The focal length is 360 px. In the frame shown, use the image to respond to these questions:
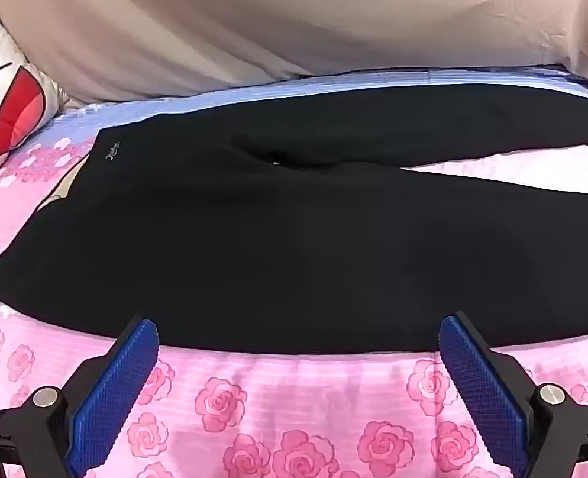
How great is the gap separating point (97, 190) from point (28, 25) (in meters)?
0.429

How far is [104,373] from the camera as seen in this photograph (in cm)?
8.0

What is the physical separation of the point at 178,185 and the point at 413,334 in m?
0.264

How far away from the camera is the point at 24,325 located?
0.911ft

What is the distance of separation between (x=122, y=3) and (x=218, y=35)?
169mm

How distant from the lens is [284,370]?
0.770ft

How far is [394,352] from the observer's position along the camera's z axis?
0.760 ft

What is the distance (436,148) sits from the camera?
1.239 ft

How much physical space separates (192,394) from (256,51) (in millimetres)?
469

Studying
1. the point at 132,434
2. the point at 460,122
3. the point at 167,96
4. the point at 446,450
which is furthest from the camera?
the point at 167,96

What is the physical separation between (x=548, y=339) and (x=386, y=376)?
125 mm

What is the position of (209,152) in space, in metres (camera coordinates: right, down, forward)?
(-0.090, -0.091, 0.373)

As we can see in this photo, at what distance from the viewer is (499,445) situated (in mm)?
67

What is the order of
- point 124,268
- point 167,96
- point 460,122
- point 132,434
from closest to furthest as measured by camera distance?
1. point 132,434
2. point 124,268
3. point 460,122
4. point 167,96

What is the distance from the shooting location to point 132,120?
1.837 ft

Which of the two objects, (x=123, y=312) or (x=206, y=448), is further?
(x=123, y=312)

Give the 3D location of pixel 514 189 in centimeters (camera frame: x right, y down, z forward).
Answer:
(21.8, -4.6, 31.4)

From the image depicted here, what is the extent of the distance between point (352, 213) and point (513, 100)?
0.333 meters

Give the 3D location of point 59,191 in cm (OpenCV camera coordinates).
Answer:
(-31.8, -6.0, 42.1)

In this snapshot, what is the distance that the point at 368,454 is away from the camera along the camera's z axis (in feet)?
0.615

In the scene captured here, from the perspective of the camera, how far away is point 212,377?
23.6 centimetres

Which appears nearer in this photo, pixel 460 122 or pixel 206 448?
pixel 206 448
